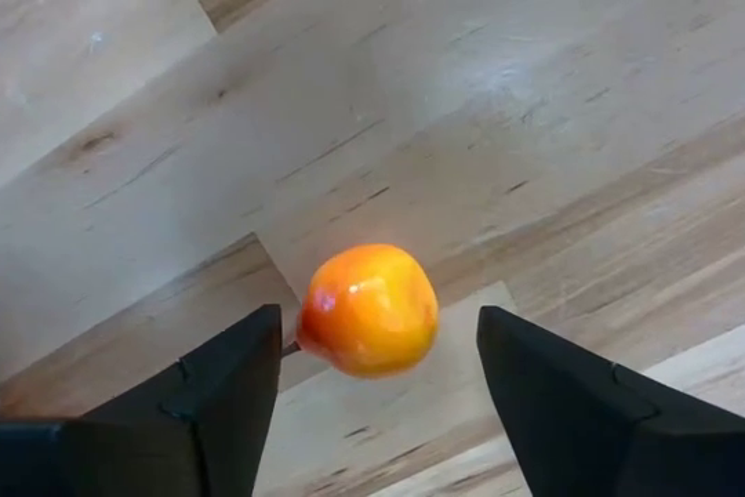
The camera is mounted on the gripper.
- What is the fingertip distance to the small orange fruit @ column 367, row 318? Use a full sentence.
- From the end effector fingertips to the small orange fruit @ column 367, row 318 it is 11 mm.
